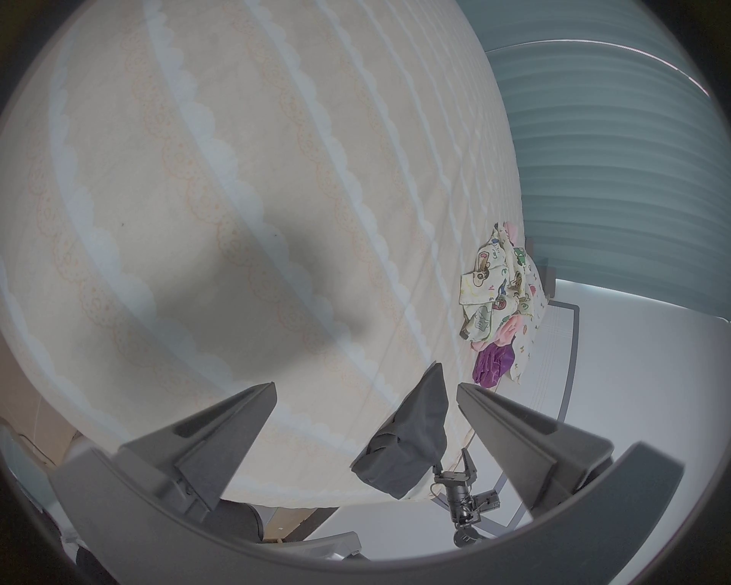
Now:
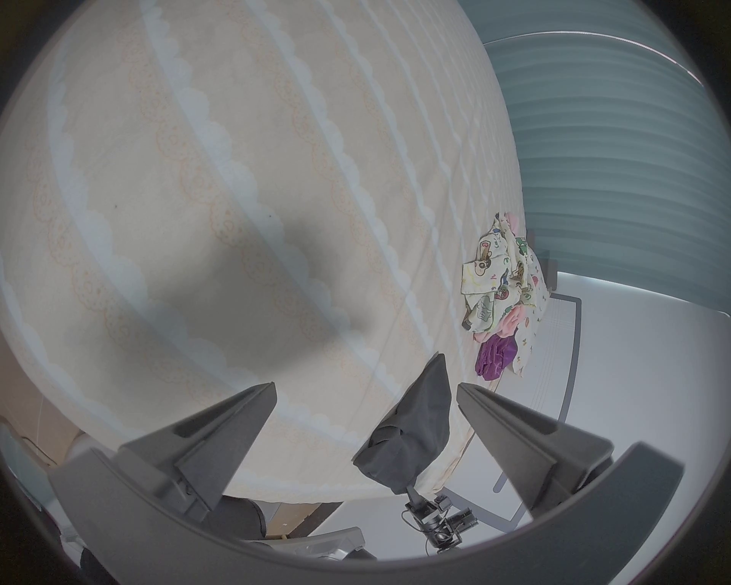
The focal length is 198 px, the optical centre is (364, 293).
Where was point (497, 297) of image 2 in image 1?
[495, 307]
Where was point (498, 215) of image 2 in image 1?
[497, 225]
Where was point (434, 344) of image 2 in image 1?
[432, 354]
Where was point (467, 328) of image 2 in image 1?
[465, 337]
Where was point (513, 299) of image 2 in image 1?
[510, 309]
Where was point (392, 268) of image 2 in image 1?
[392, 282]
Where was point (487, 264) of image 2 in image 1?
[485, 275]
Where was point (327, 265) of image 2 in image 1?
[330, 282]
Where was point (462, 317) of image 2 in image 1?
[459, 326]
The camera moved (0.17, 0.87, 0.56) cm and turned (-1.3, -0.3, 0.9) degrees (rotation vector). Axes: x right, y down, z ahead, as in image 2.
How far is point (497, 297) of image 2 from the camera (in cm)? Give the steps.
Same point in image 1: (495, 307)
Lens distortion: too large to triangulate
Estimated depth: about 33.1 cm
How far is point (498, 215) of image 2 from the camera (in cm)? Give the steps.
Same point in image 1: (497, 225)
Lens distortion: too large to triangulate
Estimated depth: about 41.1 cm
